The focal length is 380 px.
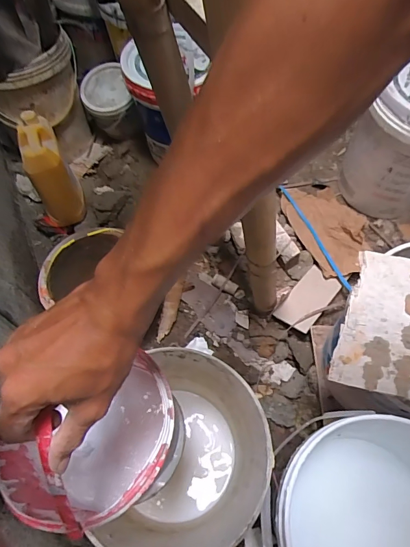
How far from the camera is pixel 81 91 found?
4.156 feet

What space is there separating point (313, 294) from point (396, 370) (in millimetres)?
472

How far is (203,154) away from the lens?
0.20 metres

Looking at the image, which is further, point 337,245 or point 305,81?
point 337,245

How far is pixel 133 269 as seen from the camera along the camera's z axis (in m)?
0.23

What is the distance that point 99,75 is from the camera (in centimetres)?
129.6

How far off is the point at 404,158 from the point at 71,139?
1054mm

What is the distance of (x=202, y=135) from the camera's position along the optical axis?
0.20 metres

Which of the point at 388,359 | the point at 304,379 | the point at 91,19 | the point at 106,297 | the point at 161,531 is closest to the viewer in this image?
the point at 106,297

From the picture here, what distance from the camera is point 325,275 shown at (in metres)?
1.05

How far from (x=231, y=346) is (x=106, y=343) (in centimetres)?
78.5

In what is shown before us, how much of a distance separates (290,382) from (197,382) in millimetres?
282

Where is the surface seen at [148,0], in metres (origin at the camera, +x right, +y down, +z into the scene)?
(-0.079, -0.381, 0.528)

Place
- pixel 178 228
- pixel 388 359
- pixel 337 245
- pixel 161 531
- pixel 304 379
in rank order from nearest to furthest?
pixel 178 228 → pixel 388 359 → pixel 161 531 → pixel 304 379 → pixel 337 245

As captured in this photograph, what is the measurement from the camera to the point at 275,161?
0.20 meters

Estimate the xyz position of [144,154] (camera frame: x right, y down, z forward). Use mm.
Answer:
(-217, -428, 1362)

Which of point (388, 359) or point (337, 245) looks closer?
point (388, 359)

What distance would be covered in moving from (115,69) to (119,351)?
130.6 cm

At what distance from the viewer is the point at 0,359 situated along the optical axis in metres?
0.24

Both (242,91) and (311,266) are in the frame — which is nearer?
(242,91)

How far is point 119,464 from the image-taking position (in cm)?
47.6

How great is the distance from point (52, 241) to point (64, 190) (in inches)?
7.42

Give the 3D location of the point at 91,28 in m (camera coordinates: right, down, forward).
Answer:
(-0.402, -0.866, 1.333)
